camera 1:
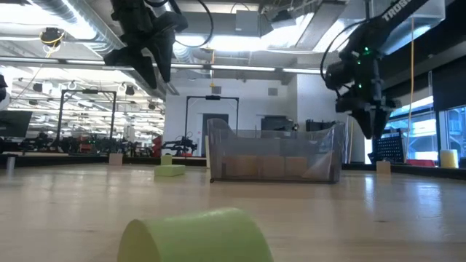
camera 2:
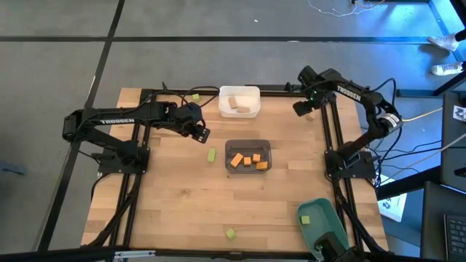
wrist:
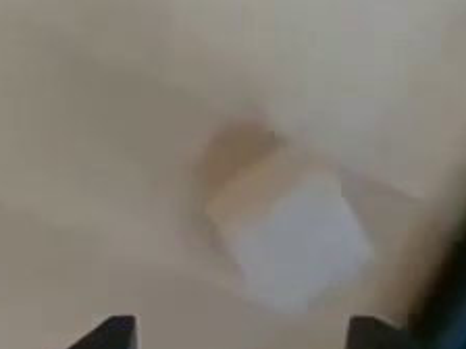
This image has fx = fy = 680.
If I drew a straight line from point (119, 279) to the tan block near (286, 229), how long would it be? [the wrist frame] 4.9 centimeters
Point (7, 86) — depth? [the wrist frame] 16.7 centimeters
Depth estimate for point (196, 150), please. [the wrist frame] 17.9 centimeters
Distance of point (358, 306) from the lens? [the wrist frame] 19.6 centimeters
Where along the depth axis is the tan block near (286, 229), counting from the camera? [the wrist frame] 16.7 centimeters
